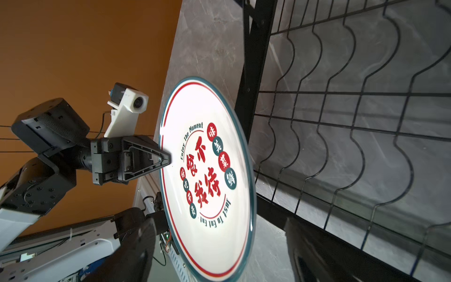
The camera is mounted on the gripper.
Operator: Relative to the TCP, is the pale round plate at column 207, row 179 off to the right?
A: Yes
B: No
Robot: B: No
Operator: Teleop check — nudging the hand 4 centimeters forward, would it still be short of the pale round plate?
A: No
B: Yes
Robot: B: Yes
